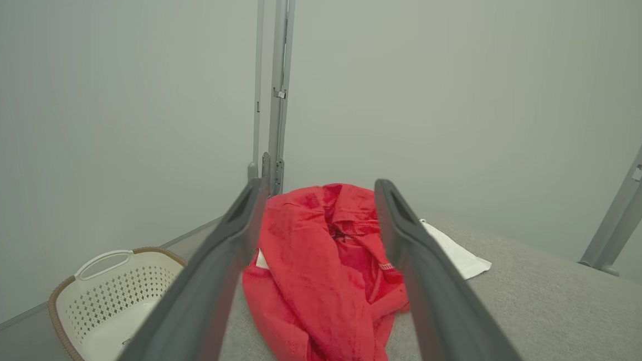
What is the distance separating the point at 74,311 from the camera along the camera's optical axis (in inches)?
20.86

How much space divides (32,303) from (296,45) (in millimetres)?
936

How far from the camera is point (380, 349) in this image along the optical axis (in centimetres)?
24.2

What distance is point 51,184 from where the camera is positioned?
1.499 ft

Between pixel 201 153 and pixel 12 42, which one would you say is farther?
pixel 201 153

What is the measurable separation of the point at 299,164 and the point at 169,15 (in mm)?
616

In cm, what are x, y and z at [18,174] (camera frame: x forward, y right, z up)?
(40.9, -50.1, 0.9)

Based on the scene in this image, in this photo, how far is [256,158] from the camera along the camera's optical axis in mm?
961

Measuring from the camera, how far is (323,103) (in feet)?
2.979

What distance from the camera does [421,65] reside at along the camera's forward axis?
732 mm

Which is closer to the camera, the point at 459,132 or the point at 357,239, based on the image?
the point at 357,239

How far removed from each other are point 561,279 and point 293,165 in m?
0.825

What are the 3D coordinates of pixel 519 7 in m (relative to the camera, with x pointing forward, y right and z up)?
(0.599, 0.451, 0.394)

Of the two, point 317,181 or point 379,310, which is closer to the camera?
point 379,310

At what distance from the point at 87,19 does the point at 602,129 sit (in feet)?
3.448

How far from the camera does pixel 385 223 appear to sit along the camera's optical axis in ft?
0.306

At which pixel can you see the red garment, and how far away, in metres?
(317, 276), 0.284 metres

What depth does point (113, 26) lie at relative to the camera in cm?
46.3
